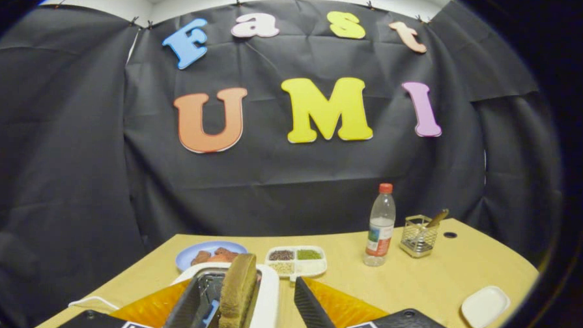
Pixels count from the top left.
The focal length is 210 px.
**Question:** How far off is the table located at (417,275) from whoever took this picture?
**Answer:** About 373 mm from the camera.

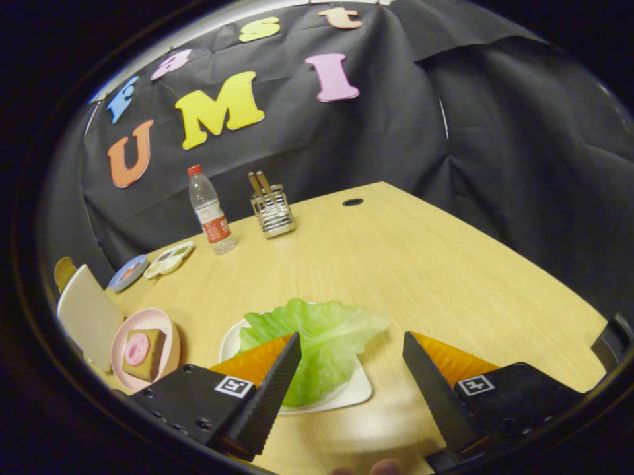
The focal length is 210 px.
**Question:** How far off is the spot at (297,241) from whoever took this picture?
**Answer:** About 444 mm from the camera.

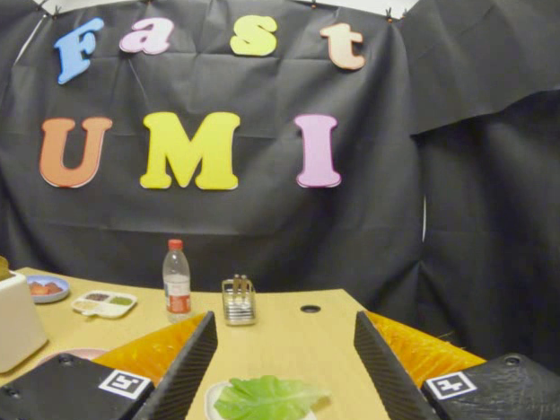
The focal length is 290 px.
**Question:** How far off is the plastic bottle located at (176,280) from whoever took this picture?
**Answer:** About 611 mm from the camera.

